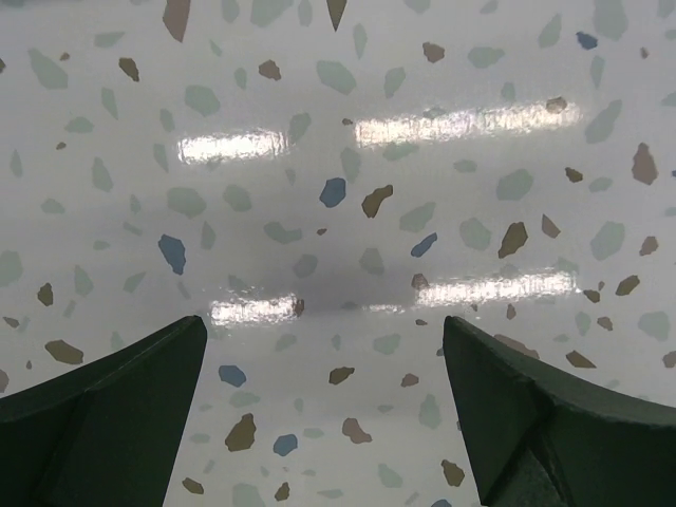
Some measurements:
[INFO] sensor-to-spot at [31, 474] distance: 65 mm.
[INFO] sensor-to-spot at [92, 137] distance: 203 mm.
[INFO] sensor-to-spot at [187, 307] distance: 219 mm.
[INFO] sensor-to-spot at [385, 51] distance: 195 mm.
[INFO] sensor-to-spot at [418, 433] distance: 233 mm.
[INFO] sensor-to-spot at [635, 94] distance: 199 mm.
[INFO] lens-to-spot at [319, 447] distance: 234 mm.
